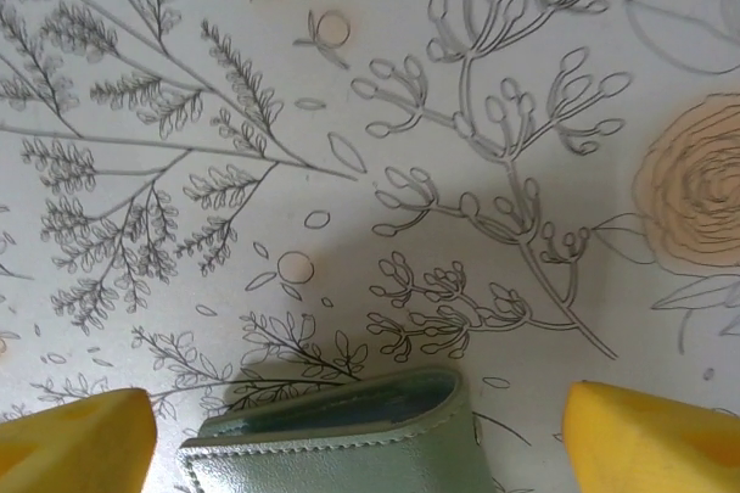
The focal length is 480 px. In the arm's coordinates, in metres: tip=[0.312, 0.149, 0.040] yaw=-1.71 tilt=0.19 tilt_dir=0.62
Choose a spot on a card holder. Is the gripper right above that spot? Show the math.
Card holder: at (351, 466)
Spot straight below the gripper: (373, 335)
Offset right in the image ~ -0.003 m
Offset up in the image ~ -0.026 m
Image right, in the arm's axes = (cos(yaw), sin(yaw)) = (cos(-1.71), sin(-1.71)) = (-0.139, -0.990)
Image up, in the arm's axes = (-sin(yaw), cos(yaw)) = (0.990, -0.139)
Move = offset right * image right + offset up * image up = -0.003 * (-0.139, -0.990) + (-0.026) * (0.990, -0.139) = (-0.025, 0.007) m
New position = tip + move = (0.312, 0.149) + (-0.025, 0.007) = (0.287, 0.156) m
Distance to move = sqrt((-0.025)**2 + 0.007**2) = 0.026 m
Lined up (within 0.02 m)? 0.026 >= 0.02, so no
